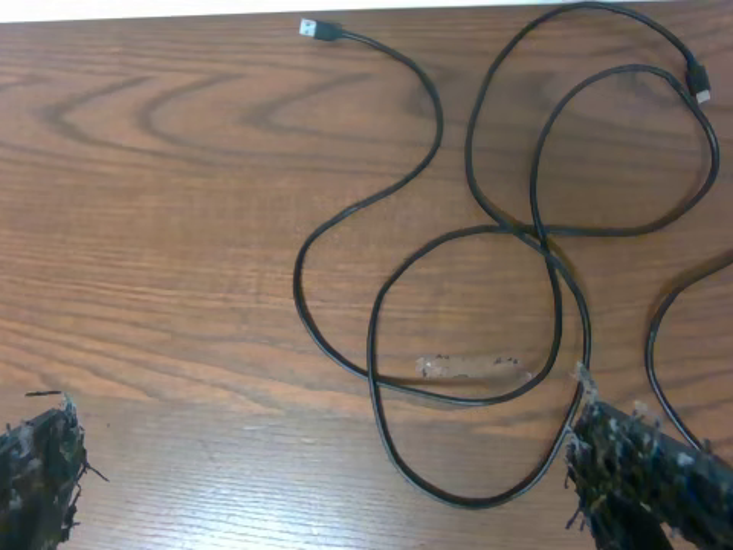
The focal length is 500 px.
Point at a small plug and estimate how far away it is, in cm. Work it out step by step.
Location: (700, 84)
Edge pixels: (697, 63), (697, 101)
Size in pixels = 101 - 63 = 38 px
Actual size: about 2.9 cm
Depth = focal length * actual size / size in pixels = 500 * 2.9 / 38 = 38.2 cm
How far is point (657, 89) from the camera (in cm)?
38.6
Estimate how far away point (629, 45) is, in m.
0.40
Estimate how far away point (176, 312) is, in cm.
40.8
